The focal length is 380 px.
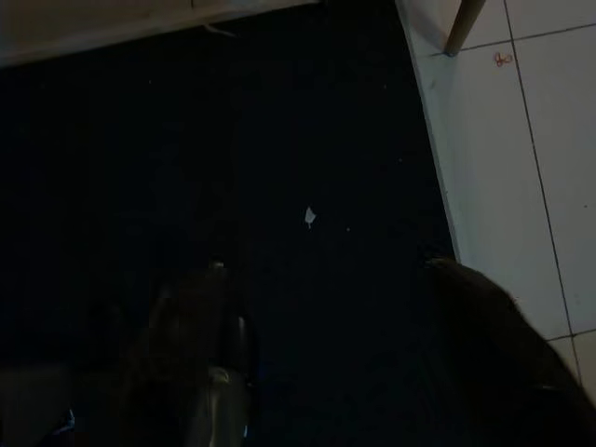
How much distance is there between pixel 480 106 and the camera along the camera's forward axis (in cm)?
68.8

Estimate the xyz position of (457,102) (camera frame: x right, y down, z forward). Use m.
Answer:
(0.289, -0.211, 0.686)

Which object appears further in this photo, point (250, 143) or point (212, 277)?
point (250, 143)

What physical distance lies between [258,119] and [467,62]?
1.310 feet

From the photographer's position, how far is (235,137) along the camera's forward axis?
26.55 inches

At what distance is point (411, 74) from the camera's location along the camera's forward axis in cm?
68.6

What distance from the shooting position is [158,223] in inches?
26.02

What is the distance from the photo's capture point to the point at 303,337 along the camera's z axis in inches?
25.40

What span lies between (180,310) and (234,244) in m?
0.591

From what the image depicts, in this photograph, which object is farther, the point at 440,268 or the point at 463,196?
the point at 463,196

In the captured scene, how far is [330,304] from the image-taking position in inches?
25.58

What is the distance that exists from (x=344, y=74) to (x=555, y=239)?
0.484 meters

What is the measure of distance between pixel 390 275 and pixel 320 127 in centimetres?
28.9

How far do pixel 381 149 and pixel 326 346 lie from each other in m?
0.358

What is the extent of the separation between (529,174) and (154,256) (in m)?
0.687

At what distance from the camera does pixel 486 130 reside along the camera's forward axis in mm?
685

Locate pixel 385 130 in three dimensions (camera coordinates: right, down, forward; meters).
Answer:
(0.155, -0.158, 0.678)

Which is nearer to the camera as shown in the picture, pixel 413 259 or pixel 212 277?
pixel 212 277

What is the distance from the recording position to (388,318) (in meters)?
0.650

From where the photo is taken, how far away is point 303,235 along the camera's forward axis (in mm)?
659

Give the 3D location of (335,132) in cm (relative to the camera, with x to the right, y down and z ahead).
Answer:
(6.6, -15.4, 67.6)
